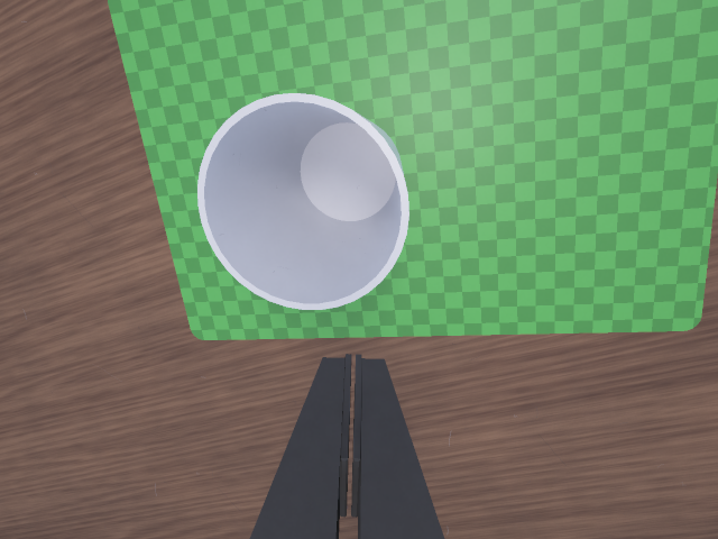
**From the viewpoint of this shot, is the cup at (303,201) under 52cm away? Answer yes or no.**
Yes.

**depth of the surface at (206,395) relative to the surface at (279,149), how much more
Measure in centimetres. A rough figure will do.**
By about 11cm.

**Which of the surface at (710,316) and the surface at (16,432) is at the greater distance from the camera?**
The surface at (16,432) is the farther one.

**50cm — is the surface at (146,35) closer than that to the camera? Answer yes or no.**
Yes.

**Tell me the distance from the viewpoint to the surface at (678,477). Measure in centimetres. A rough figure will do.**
Estimated at 31cm.

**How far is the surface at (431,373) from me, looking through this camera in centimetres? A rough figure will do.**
The surface at (431,373) sits about 32cm away.

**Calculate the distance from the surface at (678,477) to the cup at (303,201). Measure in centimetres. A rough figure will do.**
It comes to 29cm.

